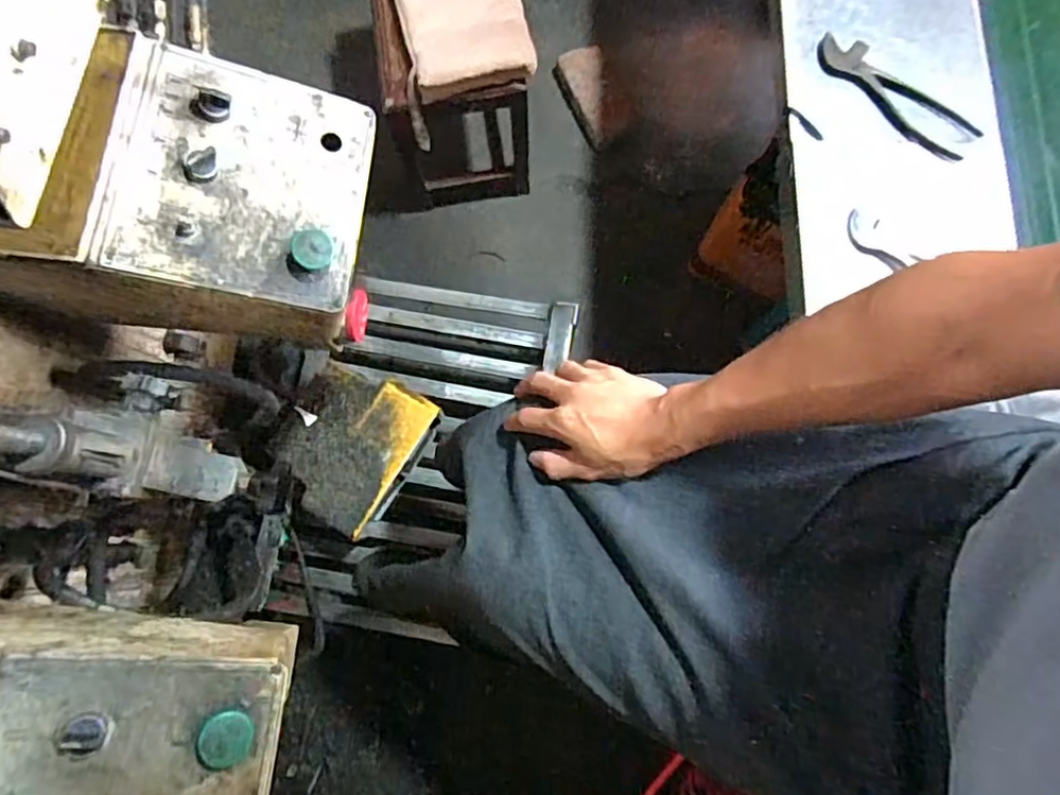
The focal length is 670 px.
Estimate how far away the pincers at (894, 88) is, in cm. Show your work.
Opposite edges: (816, 46), (962, 157)
Real size ~ 20.4 cm
Size in pixels = sqrt((962 - 816)**2 + (157 - 46)**2) = 183 px
Depth = focal length * real size / size in pixels = 670 * 20.4 / 183 = 74.7 cm
